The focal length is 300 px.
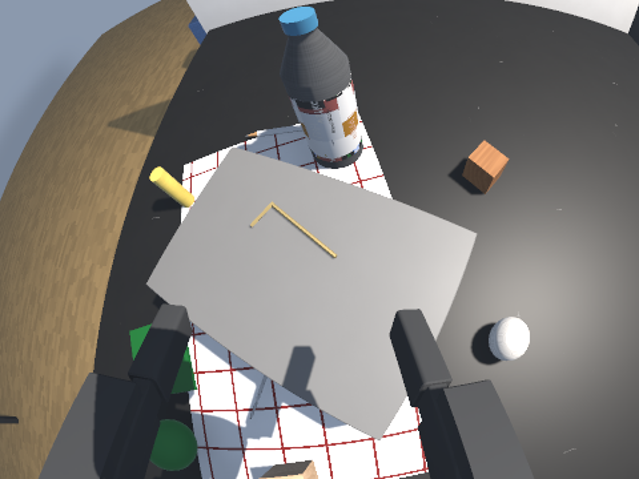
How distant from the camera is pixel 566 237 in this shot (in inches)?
10.25

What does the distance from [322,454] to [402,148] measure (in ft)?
1.15

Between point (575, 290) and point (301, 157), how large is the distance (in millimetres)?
366

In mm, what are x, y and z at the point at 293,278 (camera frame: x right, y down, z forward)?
(-20, 30, 226)

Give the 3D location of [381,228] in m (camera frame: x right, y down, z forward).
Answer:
(0.048, -0.009, 0.226)

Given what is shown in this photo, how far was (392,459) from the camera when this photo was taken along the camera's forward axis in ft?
0.73

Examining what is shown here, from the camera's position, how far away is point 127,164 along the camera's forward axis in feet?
5.20

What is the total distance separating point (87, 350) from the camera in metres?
1.16

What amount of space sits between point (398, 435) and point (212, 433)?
0.20 m

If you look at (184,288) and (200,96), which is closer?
(184,288)

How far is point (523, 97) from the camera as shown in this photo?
0.34m

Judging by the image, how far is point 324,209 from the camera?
242 mm

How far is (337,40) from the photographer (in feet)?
1.49

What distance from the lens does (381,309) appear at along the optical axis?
0.669 ft

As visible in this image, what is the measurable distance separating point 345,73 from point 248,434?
0.36 metres

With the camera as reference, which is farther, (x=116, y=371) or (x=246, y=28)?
(x=246, y=28)

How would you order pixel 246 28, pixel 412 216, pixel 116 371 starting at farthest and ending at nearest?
pixel 246 28 → pixel 116 371 → pixel 412 216
